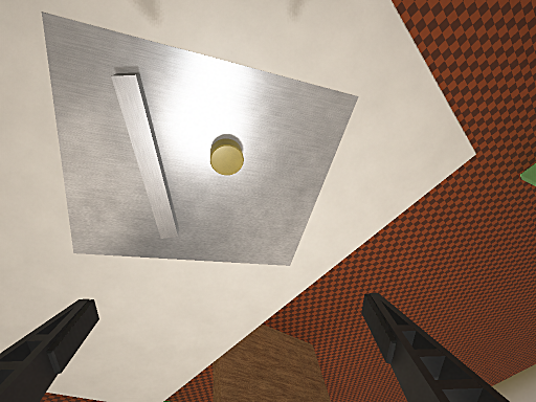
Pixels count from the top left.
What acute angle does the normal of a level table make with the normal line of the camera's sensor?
34 degrees
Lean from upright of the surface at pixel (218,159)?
90 degrees
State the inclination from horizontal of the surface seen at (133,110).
0 degrees
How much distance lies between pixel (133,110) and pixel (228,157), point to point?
5 inches
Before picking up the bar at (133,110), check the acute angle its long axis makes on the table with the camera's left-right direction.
89 degrees
